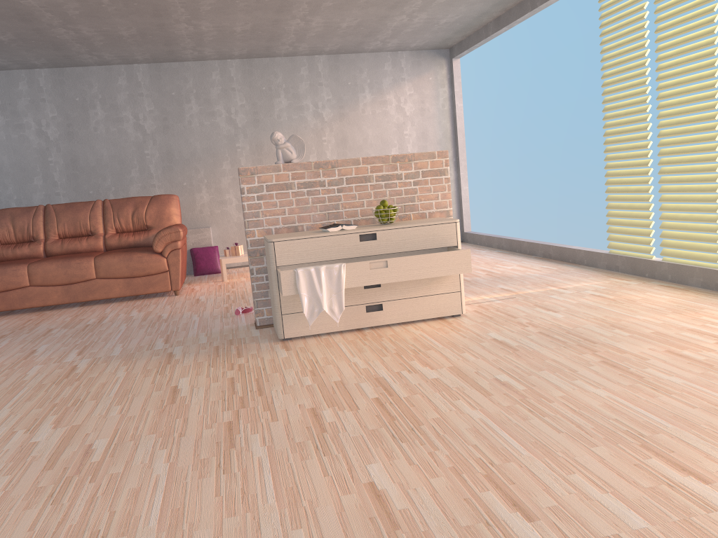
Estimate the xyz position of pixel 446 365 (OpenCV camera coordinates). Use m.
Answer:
(0.41, 0.46, 2.94)

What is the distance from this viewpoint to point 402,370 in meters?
2.91

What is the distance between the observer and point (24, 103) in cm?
693

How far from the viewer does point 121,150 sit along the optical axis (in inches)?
283

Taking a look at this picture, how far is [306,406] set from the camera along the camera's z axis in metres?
2.55

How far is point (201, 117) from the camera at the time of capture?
7.34 meters

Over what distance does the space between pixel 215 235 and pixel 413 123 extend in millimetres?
2846

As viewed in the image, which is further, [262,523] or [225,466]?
[225,466]

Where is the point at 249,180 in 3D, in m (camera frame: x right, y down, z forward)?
(-0.70, -0.57, 3.98)

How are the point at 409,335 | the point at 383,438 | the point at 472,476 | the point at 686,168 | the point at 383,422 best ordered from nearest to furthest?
the point at 472,476
the point at 383,438
the point at 383,422
the point at 409,335
the point at 686,168

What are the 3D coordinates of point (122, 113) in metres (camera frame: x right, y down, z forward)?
(-2.72, -1.79, 7.16)

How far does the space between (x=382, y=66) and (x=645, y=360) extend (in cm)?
586

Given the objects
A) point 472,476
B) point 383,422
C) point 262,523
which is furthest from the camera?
point 383,422

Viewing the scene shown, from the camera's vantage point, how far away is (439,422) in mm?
2259

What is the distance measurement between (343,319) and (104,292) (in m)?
2.96

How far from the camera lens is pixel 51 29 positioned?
5459 millimetres

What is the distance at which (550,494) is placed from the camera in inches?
66.7

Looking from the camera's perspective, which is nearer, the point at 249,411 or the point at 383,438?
the point at 383,438

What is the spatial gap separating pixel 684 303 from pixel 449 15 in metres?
3.88

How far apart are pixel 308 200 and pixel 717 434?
2745mm

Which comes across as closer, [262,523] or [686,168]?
[262,523]

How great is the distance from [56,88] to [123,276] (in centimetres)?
275

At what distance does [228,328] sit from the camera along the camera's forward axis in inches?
165
